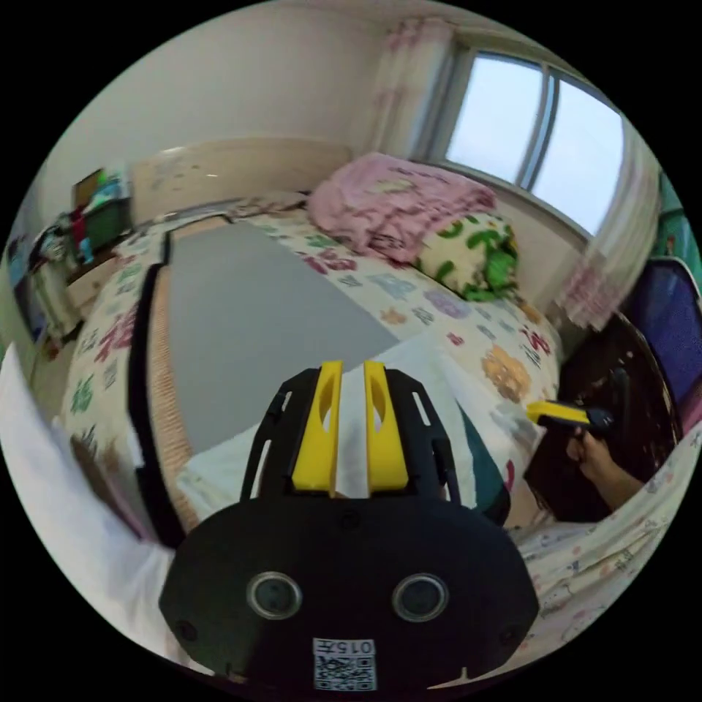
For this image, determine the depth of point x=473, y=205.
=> about 89.4 centimeters
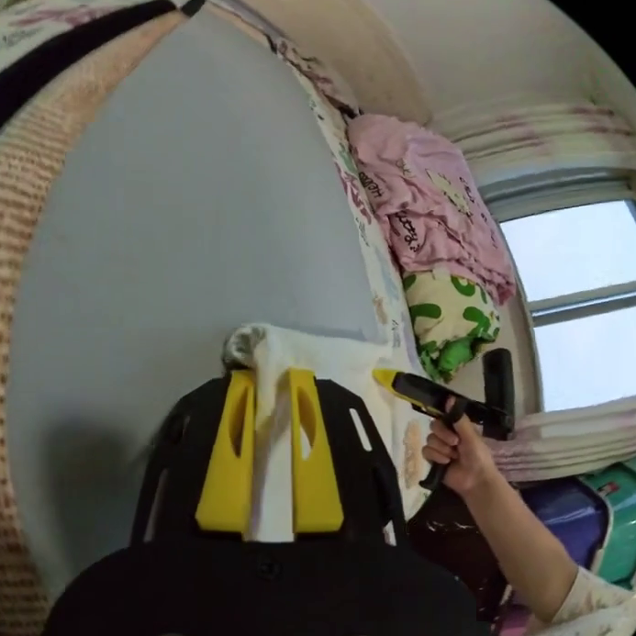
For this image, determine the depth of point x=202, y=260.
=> about 20.1 centimeters
